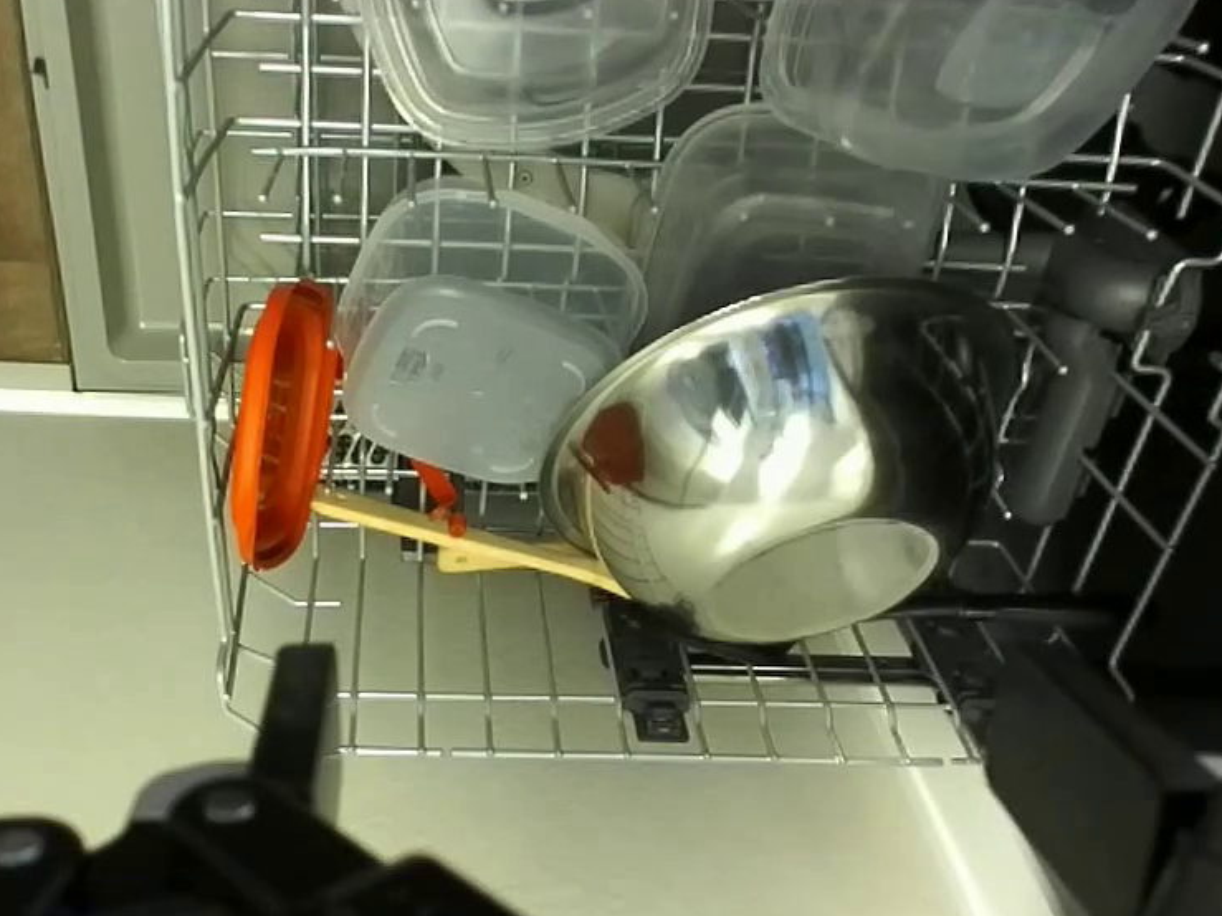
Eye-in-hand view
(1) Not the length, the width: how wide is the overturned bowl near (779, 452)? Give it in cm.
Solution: It measures about 25.8cm.
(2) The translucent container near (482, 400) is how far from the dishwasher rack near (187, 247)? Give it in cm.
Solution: Approximately 19.0cm.
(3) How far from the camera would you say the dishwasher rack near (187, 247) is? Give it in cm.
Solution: 55.6cm from the camera.
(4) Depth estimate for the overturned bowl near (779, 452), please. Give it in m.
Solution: Depth: 0.640m.
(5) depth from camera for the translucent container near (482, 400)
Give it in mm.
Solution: Roughly 675mm.
